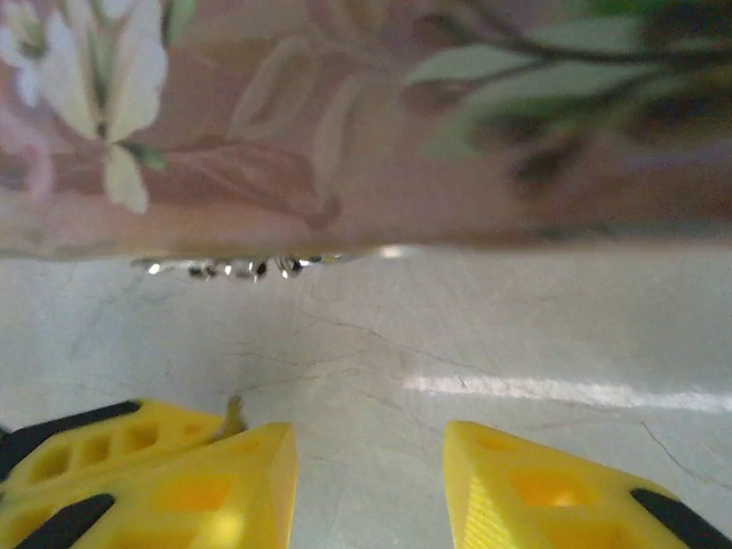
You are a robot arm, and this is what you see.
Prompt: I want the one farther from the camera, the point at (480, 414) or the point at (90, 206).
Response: the point at (480, 414)

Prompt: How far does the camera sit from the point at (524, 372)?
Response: approx. 12.5 cm

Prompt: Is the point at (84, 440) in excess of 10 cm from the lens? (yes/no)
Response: yes

